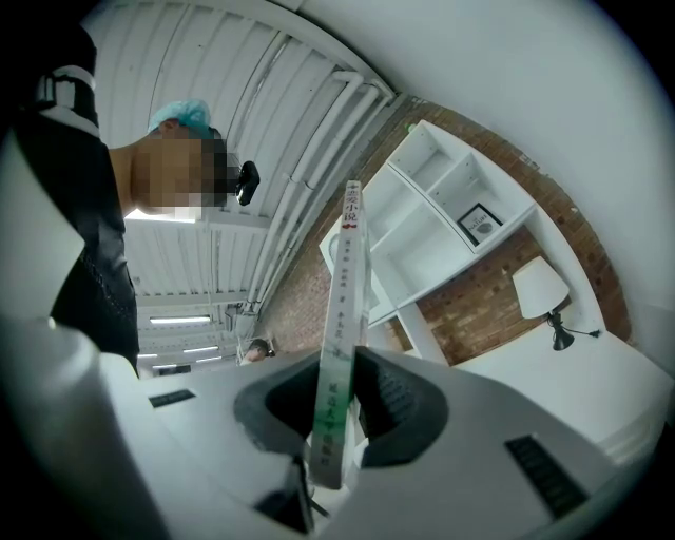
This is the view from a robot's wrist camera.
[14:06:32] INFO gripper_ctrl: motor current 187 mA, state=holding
Say which is nearer to the lens: the shelf at x=443, y=216 or the surface at x=288, y=291.

the shelf at x=443, y=216

The surface at x=270, y=305 vs the surface at x=259, y=252: how much deeper into the scene is the first?

0.58 m

Do you think the surface at x=325, y=194 or the surface at x=482, y=222 is closer to the camera?

the surface at x=482, y=222

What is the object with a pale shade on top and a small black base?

A table lamp

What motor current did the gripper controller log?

187 mA

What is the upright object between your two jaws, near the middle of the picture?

It is a book, seen with its spine towards the camera.

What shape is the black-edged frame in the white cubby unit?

The frame is rectangular.

